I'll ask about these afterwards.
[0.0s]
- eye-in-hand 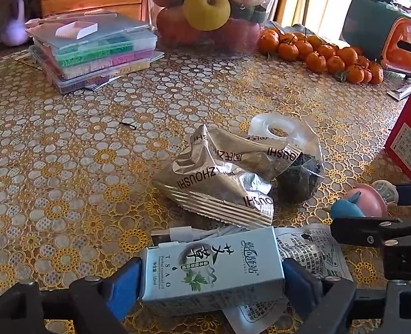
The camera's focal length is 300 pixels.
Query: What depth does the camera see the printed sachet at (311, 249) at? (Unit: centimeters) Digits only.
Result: 17.9
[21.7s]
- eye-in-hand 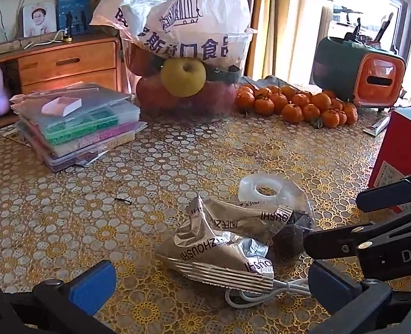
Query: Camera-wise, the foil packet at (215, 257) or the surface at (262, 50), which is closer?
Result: foil packet at (215, 257)
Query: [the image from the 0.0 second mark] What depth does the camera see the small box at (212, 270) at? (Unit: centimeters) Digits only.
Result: 13.1
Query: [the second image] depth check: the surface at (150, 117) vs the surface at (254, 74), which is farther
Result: surface at (254, 74)
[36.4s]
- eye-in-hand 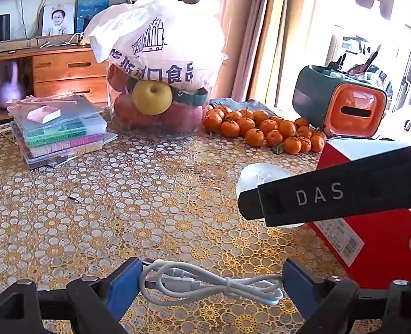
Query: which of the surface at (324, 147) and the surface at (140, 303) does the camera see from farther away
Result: surface at (324, 147)
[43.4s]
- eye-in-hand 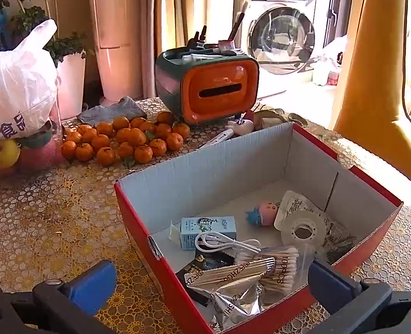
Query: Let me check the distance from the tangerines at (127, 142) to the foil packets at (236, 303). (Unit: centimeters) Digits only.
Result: 35.8
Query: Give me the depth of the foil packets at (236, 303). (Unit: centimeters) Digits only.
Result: 28.1
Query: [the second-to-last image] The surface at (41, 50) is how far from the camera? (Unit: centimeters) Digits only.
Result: 127.6
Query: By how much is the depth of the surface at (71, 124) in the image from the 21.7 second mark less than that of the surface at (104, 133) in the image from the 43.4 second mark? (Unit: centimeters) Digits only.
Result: 24.4
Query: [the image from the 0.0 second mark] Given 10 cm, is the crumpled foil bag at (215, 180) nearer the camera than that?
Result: No
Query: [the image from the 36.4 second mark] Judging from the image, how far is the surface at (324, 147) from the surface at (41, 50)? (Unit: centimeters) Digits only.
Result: 146.9
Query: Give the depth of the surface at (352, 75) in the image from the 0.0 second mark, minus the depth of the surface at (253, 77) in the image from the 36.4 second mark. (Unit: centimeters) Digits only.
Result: -109.3
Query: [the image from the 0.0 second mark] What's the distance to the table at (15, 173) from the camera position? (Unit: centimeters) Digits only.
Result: 22.5
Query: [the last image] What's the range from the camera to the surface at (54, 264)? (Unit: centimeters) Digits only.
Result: 35.5
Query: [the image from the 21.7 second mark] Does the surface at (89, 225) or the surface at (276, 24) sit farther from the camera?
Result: surface at (276, 24)
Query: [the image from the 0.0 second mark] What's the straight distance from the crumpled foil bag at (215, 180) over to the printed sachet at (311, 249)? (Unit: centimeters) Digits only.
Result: 7.6
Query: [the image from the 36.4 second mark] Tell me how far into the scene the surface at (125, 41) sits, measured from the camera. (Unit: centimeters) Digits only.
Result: 41.7
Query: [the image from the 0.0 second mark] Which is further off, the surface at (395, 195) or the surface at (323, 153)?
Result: surface at (323, 153)
